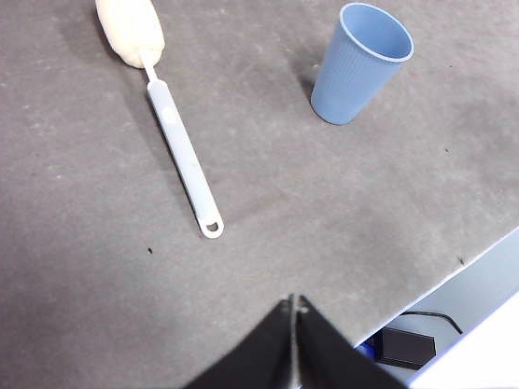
[request] In this photo, which edge of the handle faces toward the cup: right or left?
[reply] Right.
[request] If you faced the camera, which of your ears, left or right, would be nearer to the cup?
[reply] Left.
[request] If the handle were pushed to the left in the image, would it end up nearer the photo's centre?
[reply] No.
[request] Cropping slivers off the image's upper edge, which object is lost sooner, the handle or the cup?
[reply] The cup.
